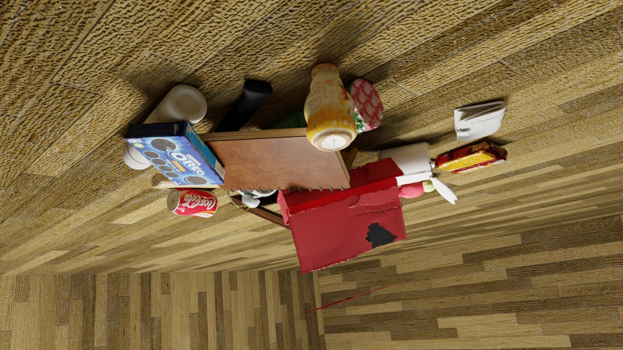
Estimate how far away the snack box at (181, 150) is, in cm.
62.8
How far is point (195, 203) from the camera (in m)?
1.004
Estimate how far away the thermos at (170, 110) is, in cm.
65.7
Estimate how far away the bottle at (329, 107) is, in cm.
55.7
